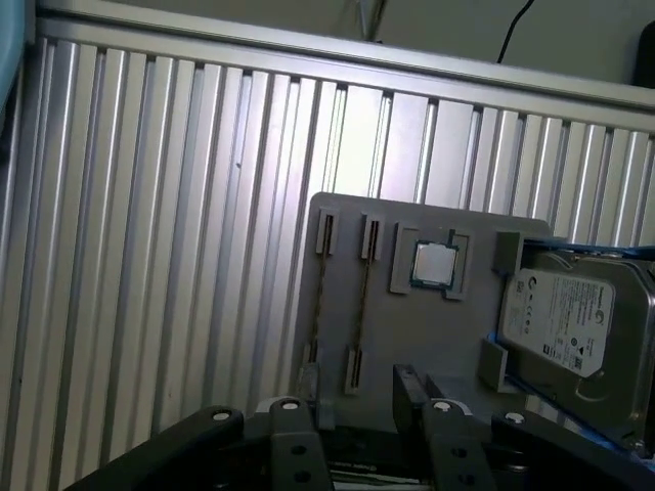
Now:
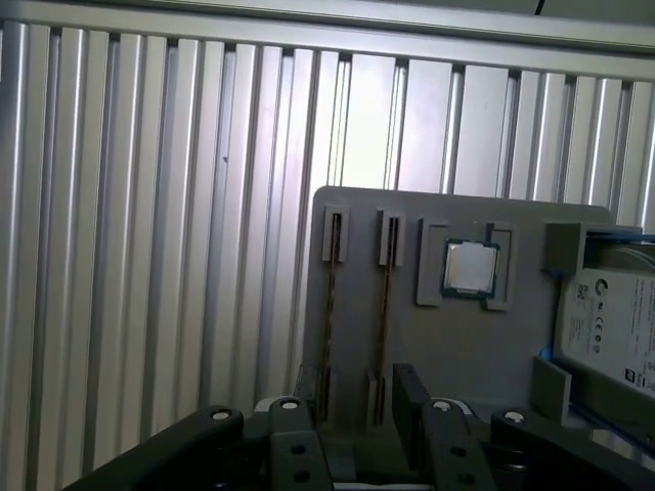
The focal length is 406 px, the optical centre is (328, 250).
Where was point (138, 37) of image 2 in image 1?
[171, 60]
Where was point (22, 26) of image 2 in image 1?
[72, 45]
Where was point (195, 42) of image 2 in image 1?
[219, 67]
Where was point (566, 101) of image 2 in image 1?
[518, 133]
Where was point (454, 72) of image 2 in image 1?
[430, 103]
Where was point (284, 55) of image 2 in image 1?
[291, 82]
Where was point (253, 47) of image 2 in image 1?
[266, 74]
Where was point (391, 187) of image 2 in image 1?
[374, 196]
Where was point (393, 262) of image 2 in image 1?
[373, 256]
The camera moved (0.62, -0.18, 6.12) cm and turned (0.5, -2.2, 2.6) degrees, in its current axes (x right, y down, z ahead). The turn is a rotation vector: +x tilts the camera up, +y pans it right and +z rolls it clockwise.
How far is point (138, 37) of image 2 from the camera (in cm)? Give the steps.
Match in image 1: (171, 60)
Lens distortion: small
With the camera's turn undone = (171, 60) rotated by (-0.5, 2.2, -2.6) degrees = (181, 74)
Parallax in x = 181 - 138 = 43 px
Pixels from centre = 181 - 328 = -147 px
Depth = (focal length · move right - pixels from centre · move ahead) / parallax = (406 · 0.62 - (-147) · 6.12) / 43 = (251.72 - (-899.64)) / 43 = 1151.36 / 43 = 26.8 cm
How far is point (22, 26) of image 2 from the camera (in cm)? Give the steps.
Match in image 1: (72, 45)
Lens distortion: small
With the camera's turn undone = (72, 45) rotated by (-0.5, 2.2, -2.6) degrees = (86, 65)
Parallax in x = 86 - 22 = 64 px
Pixels from centre = 86 - 328 = -242 px
Depth = (focal length · move right - pixels from centre · move ahead) / parallax = (406 · 0.62 - (-242) · 6.12) / 64 = (251.72 - (-1481.04)) / 64 = 1732.76 / 64 = 27.1 cm
